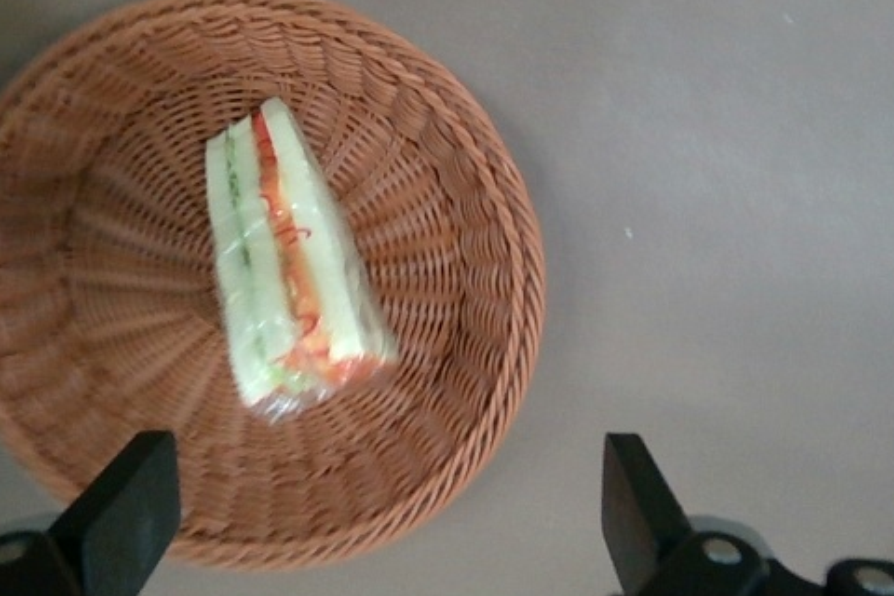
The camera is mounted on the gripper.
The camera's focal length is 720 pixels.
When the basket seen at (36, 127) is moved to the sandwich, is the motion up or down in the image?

down

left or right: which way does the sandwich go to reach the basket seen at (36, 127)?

left

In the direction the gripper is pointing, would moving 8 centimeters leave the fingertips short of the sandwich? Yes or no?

yes

